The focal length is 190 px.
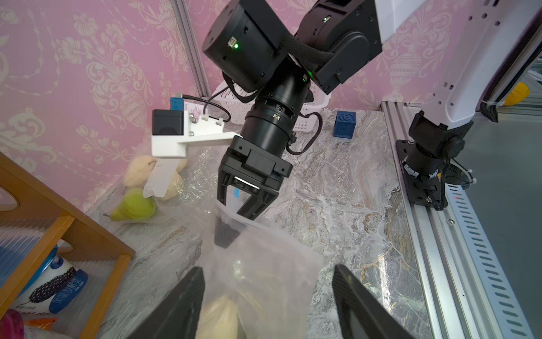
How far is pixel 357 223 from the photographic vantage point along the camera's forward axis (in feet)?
1.294

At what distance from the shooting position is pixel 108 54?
0.477 meters

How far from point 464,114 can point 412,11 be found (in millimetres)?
236

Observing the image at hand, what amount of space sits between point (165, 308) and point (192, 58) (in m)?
0.862

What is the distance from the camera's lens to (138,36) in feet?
1.792

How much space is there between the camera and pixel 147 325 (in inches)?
2.40

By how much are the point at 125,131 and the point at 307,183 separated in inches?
21.03

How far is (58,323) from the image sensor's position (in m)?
0.308

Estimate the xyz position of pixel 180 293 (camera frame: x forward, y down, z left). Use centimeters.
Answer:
(7.4, 4.7, 3.5)

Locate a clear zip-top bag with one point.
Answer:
[264, 264]

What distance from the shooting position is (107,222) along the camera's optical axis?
437mm

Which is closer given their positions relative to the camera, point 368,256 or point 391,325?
point 391,325

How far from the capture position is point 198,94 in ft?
2.787

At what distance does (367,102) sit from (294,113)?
62.0cm

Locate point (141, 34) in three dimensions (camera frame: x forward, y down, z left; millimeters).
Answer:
(555, -362, 373)

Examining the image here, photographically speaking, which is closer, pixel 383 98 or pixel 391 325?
pixel 391 325

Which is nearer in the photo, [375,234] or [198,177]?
[375,234]

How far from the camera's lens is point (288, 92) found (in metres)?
0.211
